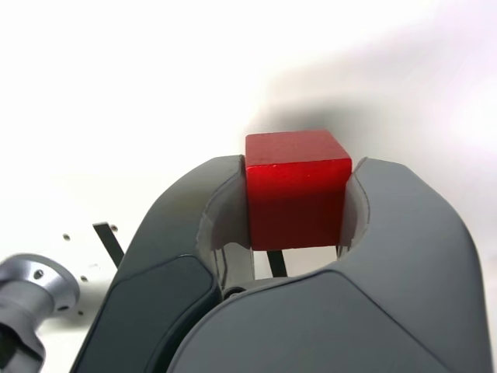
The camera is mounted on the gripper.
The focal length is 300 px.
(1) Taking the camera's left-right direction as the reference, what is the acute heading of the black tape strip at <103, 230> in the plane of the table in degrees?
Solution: 76 deg
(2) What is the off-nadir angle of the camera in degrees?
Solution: 28 deg
